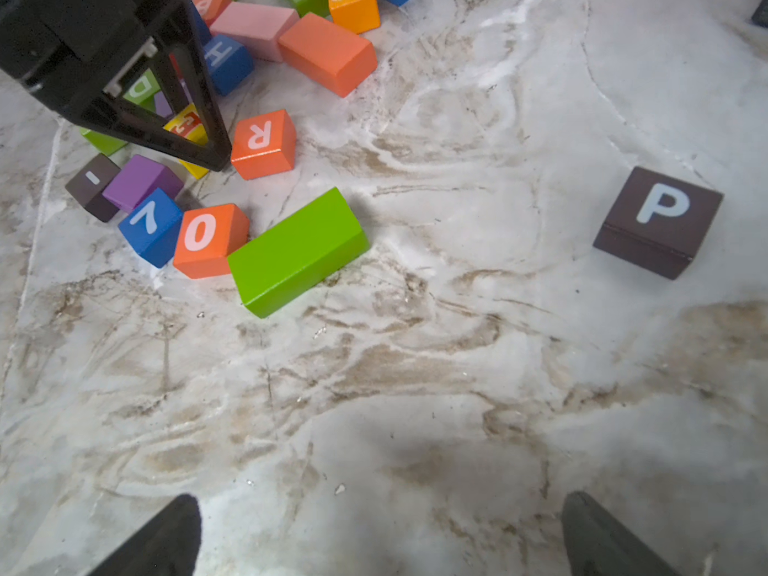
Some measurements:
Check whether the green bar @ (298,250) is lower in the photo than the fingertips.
no
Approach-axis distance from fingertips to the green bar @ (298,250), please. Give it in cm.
about 9.2 cm
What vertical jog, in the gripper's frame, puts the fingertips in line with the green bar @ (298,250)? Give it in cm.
up: 3.4 cm
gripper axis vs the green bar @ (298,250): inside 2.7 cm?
no
